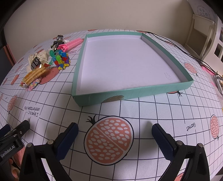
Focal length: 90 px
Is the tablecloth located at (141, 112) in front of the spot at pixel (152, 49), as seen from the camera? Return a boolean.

true

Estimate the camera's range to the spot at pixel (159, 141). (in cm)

7.5 cm

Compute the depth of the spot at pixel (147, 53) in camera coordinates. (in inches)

9.0 in

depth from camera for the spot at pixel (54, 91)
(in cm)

15.3 cm

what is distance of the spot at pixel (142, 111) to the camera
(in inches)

4.8 in

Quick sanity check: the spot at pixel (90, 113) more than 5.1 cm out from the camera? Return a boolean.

true

